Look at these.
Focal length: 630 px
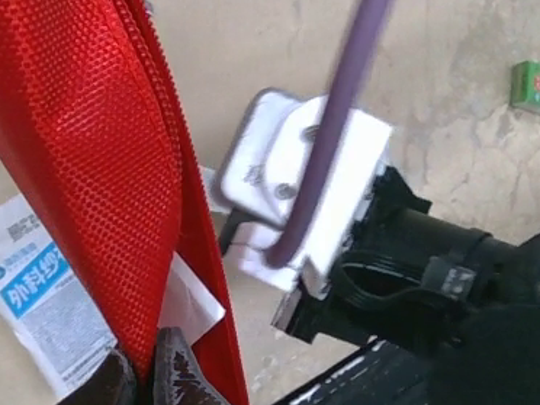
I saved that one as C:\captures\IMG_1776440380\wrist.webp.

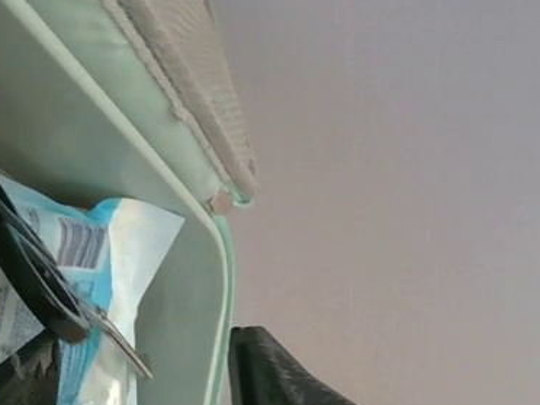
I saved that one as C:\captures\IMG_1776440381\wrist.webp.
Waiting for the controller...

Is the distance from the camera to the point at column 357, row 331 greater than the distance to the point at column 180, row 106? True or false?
True.
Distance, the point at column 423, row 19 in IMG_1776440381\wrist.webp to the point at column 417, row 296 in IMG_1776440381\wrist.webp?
18.3 cm.
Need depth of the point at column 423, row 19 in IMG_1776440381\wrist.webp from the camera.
37.9 cm.
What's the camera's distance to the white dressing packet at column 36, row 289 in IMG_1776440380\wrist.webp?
31.0 cm.
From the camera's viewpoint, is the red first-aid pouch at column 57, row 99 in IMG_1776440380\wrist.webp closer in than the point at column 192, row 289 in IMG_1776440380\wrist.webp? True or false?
True.
